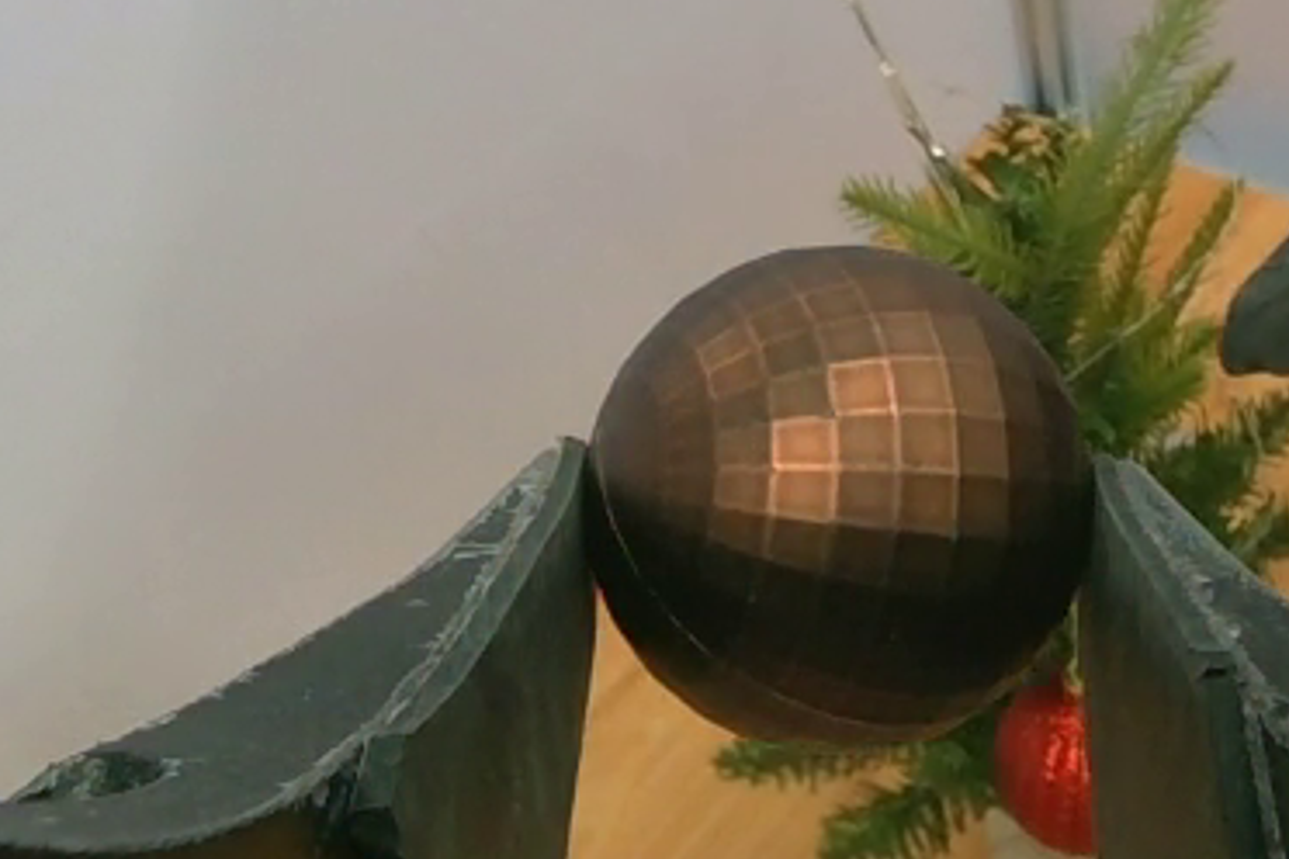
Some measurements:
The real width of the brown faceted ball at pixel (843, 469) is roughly 0.043 m.
